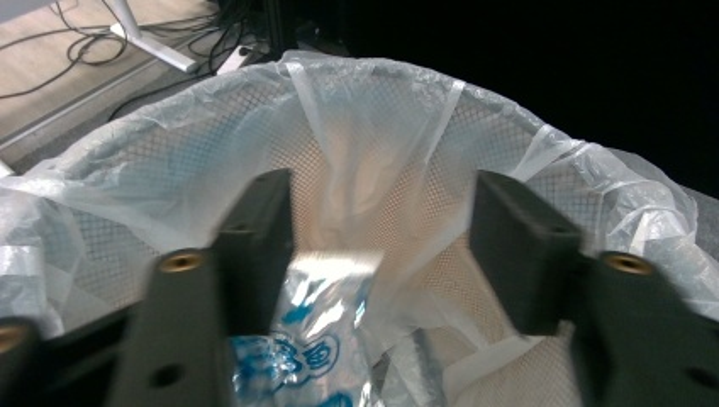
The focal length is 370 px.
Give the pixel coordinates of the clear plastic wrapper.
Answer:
(317, 334)

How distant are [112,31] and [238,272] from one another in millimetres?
2096

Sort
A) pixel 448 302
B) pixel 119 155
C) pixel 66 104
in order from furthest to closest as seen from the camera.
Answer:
pixel 66 104
pixel 448 302
pixel 119 155

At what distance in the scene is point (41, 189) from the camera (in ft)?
0.429

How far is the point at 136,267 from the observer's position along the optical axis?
0.550 ft

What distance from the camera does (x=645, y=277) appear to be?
0.228 ft

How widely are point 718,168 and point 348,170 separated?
1.063 meters

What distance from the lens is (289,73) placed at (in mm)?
184

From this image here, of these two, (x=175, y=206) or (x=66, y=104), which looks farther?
(x=66, y=104)

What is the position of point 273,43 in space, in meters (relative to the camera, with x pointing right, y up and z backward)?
(-0.347, 0.650, -1.483)

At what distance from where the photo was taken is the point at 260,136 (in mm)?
194

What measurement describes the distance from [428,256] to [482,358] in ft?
0.252

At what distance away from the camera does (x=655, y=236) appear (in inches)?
5.07

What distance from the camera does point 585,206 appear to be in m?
0.154

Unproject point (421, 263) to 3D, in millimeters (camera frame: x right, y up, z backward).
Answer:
(48, -46, -286)

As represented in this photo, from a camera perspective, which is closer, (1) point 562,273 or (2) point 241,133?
(1) point 562,273

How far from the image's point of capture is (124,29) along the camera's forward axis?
1599mm

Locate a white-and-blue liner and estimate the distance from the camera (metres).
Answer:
[373, 144], 0.212 metres

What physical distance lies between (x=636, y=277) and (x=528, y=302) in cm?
2.1
